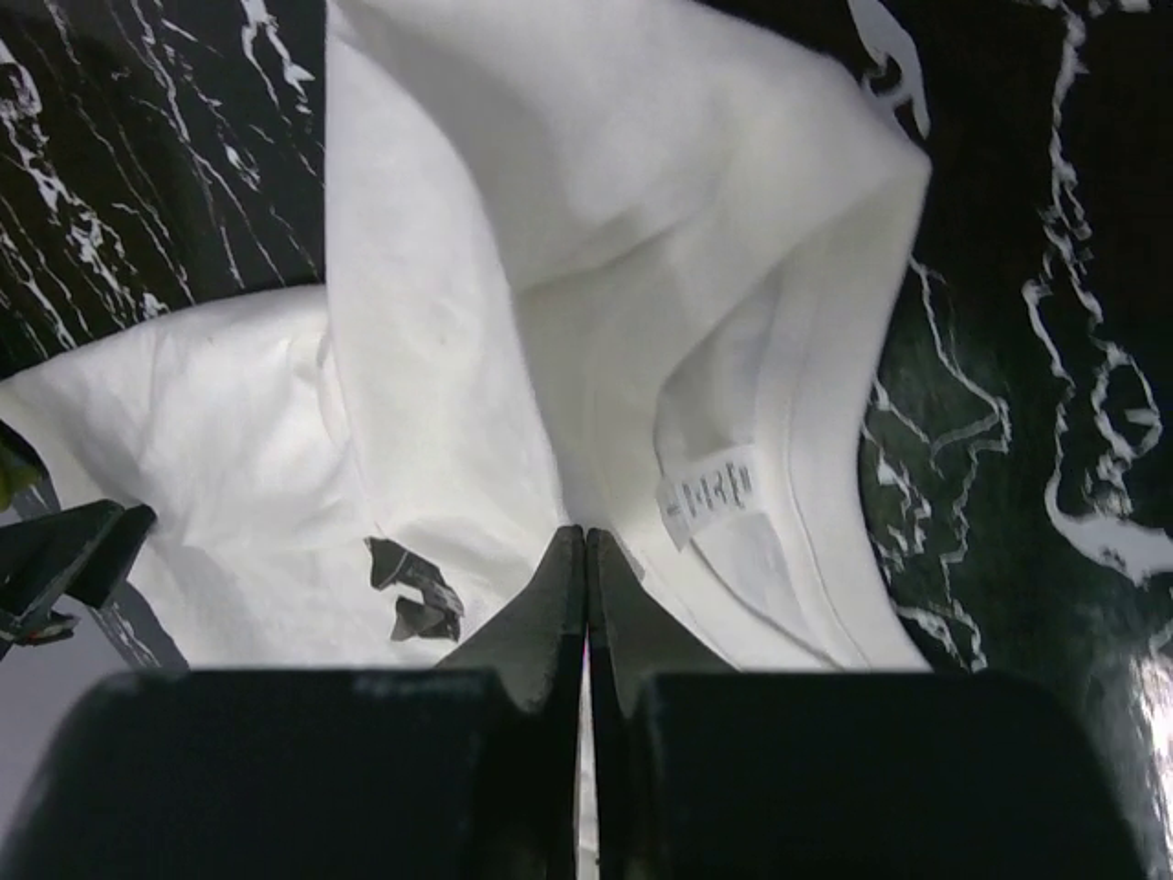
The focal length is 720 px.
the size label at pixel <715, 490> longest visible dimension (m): 0.03
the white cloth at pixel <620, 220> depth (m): 0.19
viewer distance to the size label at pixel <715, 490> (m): 0.21
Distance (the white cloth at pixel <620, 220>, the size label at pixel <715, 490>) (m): 0.08
